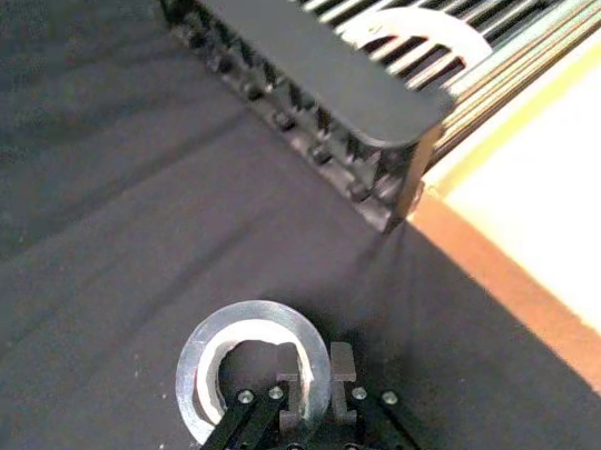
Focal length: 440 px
What's the z-distance of the spot at (x=398, y=303) from the camera? In centimetres, please. A rough figure will do. Say it as you would aloud. Twenty-one centimetres.
So how far is the spot at (x=562, y=325) from the spot at (x=400, y=192)? In centimetres, please. A rough figure will do. Say it as you would aloud. Nine centimetres.
Depth reading at the spot at (x=400, y=192)? In centimetres, please. A rough figure will do. Say it as you would aloud. Twenty centimetres.
From the camera, how far is the spot at (x=171, y=257)? In centimetres, please. A rough figure will do. Say it as you would aloud. Twenty-three centimetres.
distance camera the spot at (x=562, y=325)
In centimetres, please. A rough figure will do. Say it as you would aloud. Eighteen centimetres.
Give the depth of the spot at (x=416, y=343) relative to the camera. In centimetres, please. A rough figure will do. Say it as you would aloud. Twenty centimetres.
